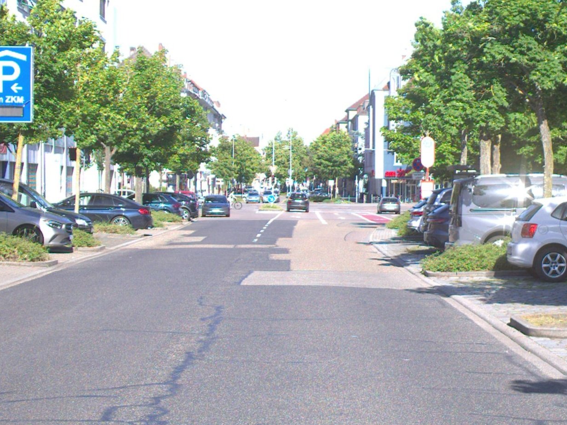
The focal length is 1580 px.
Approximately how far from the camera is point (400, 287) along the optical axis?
2577 centimetres

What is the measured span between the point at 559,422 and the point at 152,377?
134 inches

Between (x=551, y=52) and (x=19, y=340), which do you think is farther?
(x=551, y=52)

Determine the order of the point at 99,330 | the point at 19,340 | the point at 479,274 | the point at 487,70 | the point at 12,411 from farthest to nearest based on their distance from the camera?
the point at 487,70, the point at 479,274, the point at 99,330, the point at 19,340, the point at 12,411

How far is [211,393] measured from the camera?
38.3ft

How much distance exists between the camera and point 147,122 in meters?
63.0

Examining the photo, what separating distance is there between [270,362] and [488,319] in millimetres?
6286

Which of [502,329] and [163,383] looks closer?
[163,383]

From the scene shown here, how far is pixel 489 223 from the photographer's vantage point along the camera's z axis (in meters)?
30.5

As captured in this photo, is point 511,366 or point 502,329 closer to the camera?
point 511,366

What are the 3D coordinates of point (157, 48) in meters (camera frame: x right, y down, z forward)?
(-5.96, -7.71, 74.71)

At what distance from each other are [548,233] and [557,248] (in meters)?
0.32

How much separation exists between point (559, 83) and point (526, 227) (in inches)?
118

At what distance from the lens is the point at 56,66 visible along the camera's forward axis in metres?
39.5

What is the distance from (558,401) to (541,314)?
790 centimetres

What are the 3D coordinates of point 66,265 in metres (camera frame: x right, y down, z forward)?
(-4.33, 1.05, 31.62)

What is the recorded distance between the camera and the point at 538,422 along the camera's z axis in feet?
34.7

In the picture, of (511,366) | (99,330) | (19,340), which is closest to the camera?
(511,366)

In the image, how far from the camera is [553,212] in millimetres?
26486

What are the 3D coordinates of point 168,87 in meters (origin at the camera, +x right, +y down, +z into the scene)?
(-4.64, -5.00, 63.37)

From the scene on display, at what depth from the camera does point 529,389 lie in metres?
12.4

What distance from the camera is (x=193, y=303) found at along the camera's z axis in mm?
20821

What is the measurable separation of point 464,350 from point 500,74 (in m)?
15.4
